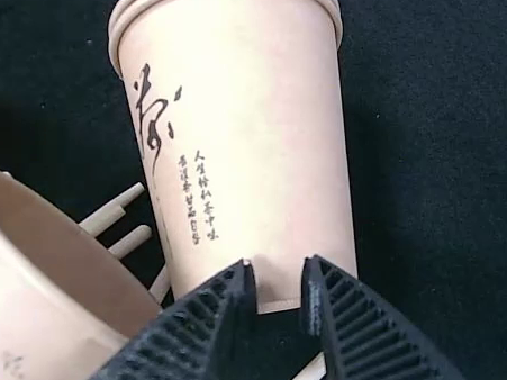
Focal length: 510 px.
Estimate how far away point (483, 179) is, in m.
0.193
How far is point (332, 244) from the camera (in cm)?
13.2
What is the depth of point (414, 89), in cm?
20.7
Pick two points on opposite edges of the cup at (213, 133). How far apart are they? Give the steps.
Actual span ~ 5.6 cm
Endpoints: (137, 138), (343, 126)
Apparent span = sqrt((343 - 137)**2 + (138 - 126)**2) = 206 px
